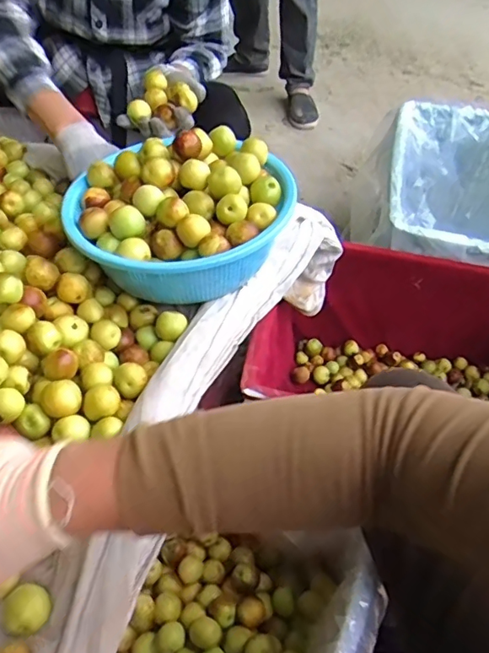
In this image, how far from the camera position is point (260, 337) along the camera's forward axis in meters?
0.786

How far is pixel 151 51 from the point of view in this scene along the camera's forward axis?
100.4 centimetres

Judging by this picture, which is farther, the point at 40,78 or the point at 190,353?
the point at 40,78

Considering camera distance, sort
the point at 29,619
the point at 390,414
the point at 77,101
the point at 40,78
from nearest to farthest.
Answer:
the point at 390,414 → the point at 29,619 → the point at 40,78 → the point at 77,101

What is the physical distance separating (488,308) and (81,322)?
2.430 ft

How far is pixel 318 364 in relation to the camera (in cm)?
106.2

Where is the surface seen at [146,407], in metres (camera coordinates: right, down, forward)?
(-0.091, 0.075, 0.487)

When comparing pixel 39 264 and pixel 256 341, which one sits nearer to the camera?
pixel 39 264

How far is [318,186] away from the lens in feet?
5.352

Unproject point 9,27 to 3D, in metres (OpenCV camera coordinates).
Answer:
(-0.332, -0.423, 0.740)

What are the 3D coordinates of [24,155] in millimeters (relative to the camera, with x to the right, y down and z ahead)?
(-352, -273, 837)

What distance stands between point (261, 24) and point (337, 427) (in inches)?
75.14

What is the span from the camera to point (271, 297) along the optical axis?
659 millimetres

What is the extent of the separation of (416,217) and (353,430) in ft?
3.568

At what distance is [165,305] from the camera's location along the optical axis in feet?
2.034

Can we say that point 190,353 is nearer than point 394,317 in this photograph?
Yes

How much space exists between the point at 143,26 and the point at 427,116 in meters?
0.688

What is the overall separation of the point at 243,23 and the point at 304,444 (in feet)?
6.169

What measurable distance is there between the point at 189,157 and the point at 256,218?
108mm

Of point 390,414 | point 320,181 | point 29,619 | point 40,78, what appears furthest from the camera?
point 320,181

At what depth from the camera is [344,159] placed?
65.13 inches

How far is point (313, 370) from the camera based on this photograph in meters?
1.046

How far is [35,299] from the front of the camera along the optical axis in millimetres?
554
